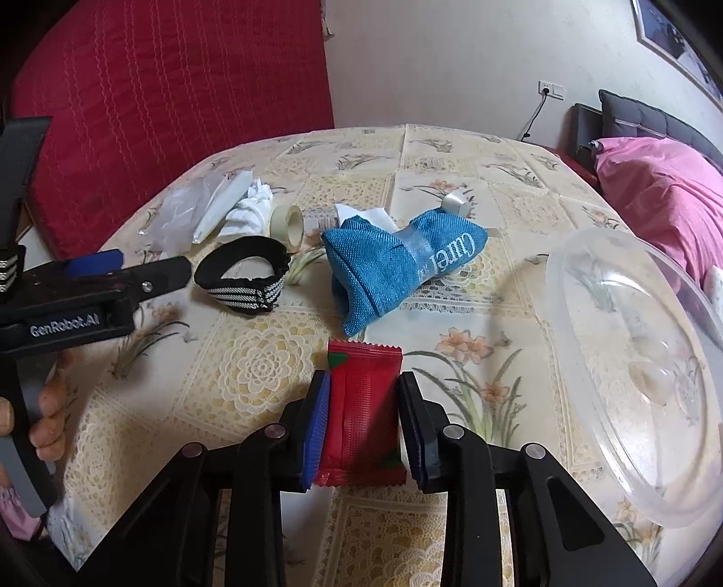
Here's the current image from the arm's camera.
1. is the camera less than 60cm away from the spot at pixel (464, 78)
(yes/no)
no
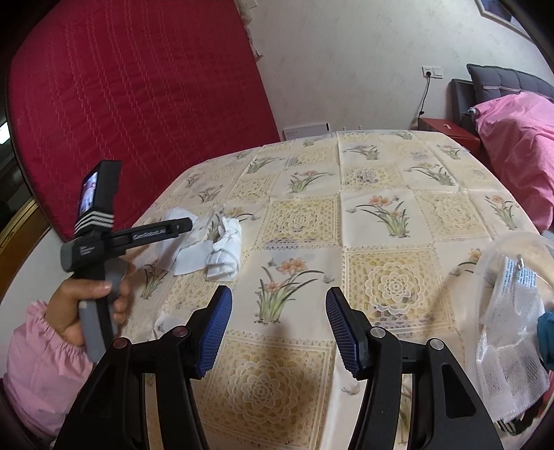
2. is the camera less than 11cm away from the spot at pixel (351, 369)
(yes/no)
yes
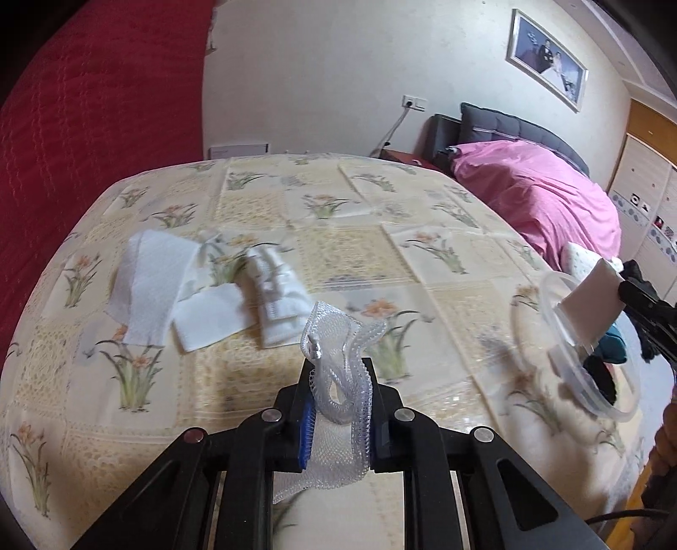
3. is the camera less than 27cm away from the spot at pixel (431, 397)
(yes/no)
yes
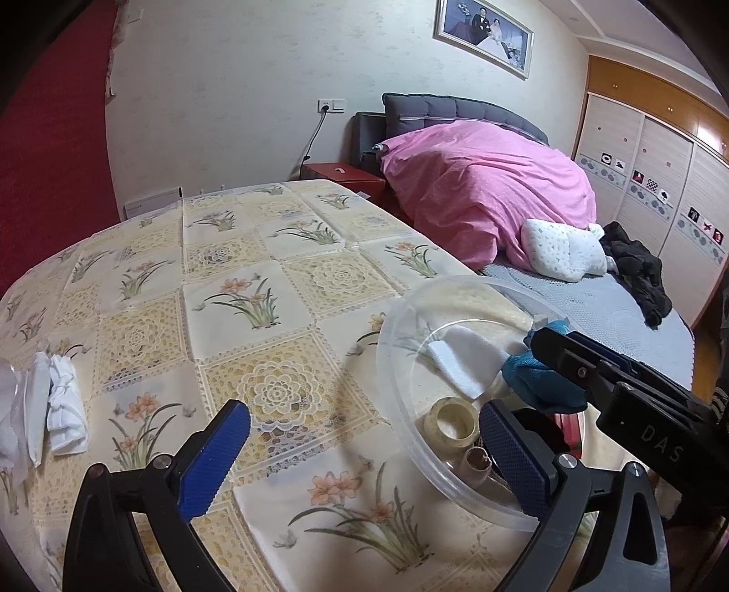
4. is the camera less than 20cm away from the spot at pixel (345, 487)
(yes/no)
yes
